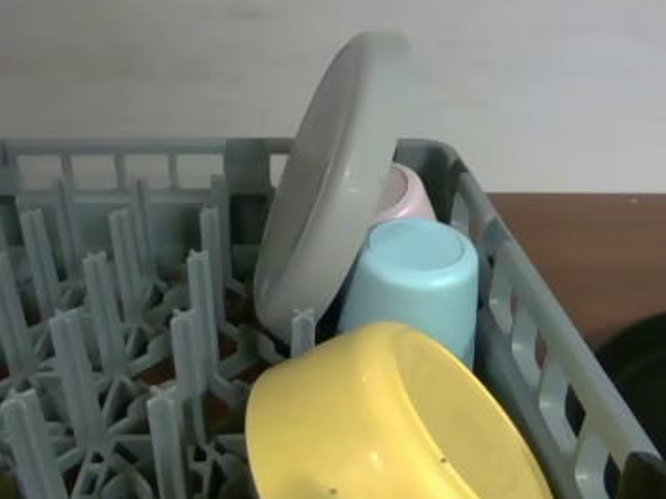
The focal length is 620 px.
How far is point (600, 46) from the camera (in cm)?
56.5
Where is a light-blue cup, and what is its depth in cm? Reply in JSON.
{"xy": [412, 289], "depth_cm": 26.6}
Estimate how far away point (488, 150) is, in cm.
61.3
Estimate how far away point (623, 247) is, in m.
0.53
